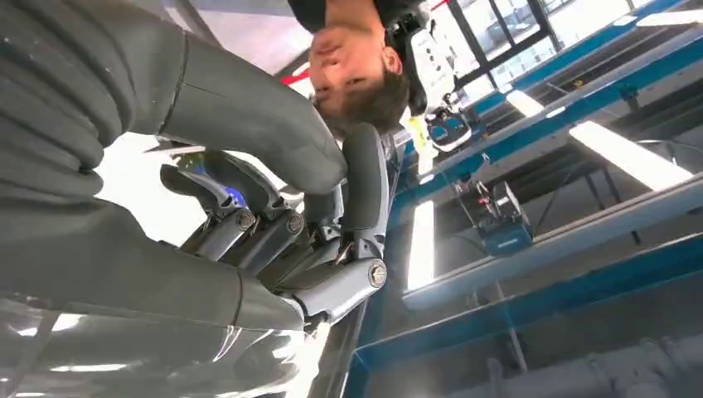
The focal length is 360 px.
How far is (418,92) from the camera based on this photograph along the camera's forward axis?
1.89 metres
